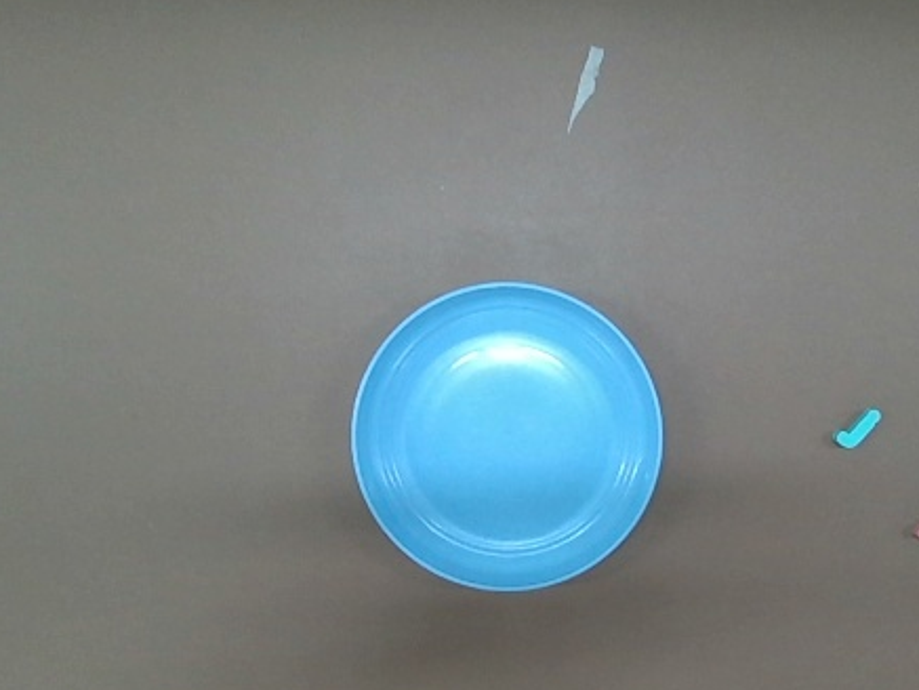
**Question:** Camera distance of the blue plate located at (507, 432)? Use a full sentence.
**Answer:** From where the picture was taken, the blue plate located at (507, 432) is about 53.7 cm away.

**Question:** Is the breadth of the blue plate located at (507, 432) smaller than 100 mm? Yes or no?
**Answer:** No

